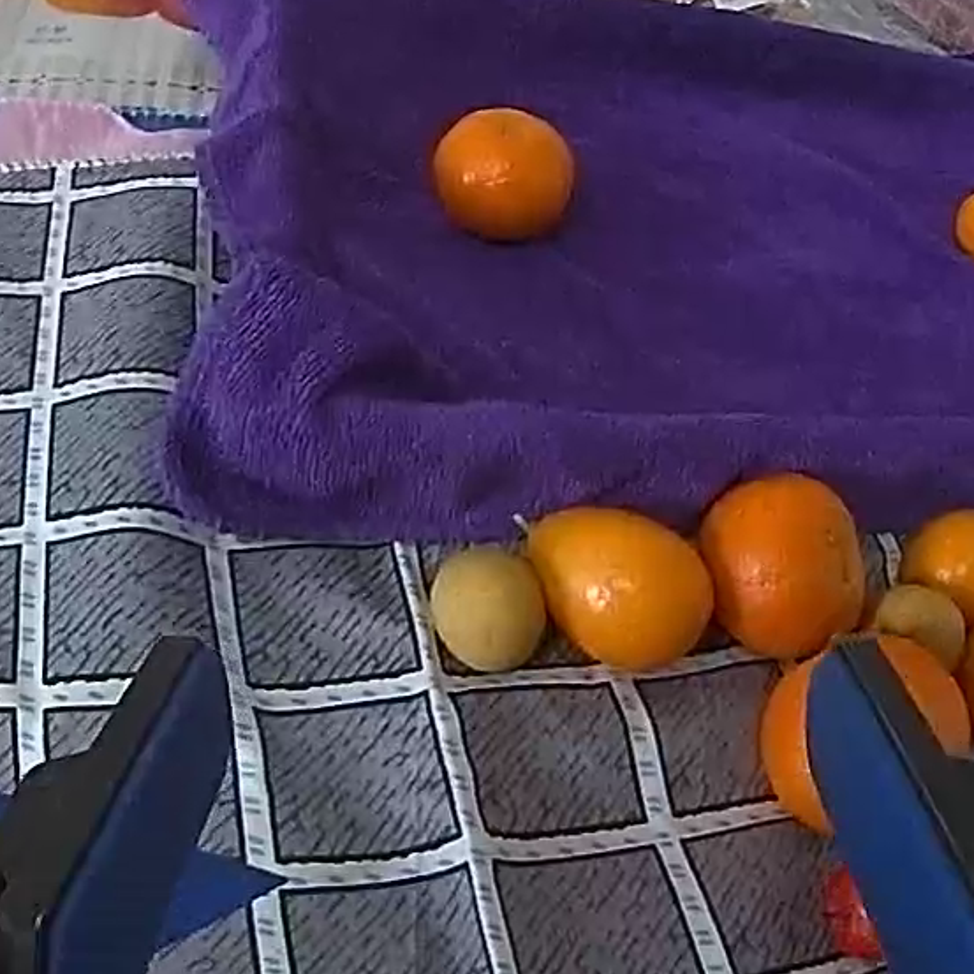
Q: Is the purple towel at x=749, y=296 closer to the image's left edge than to its right edge? Answer in JSON.
A: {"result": "no"}
Q: Which way should the gripper drift, right or left, to steer clear of the purple towel at x=749, y=296? Answer in JSON.
A: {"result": "left"}
